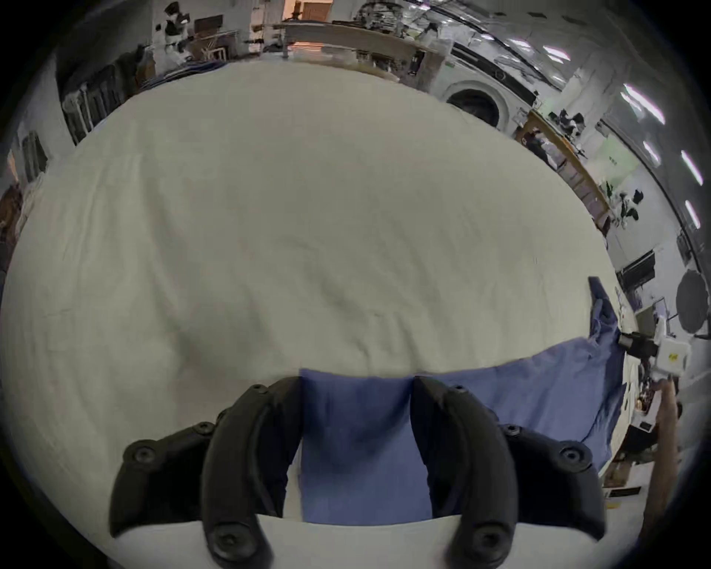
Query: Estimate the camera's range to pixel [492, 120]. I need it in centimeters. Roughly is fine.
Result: 81
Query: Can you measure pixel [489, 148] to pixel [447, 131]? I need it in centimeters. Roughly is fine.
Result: 13
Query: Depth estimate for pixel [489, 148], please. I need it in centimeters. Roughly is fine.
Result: 34
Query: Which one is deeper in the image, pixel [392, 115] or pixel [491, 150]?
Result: pixel [491, 150]
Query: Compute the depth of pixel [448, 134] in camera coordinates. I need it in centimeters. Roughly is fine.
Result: 30
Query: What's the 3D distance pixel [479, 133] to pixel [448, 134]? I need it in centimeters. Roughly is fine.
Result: 19
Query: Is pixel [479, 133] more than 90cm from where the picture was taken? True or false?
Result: false
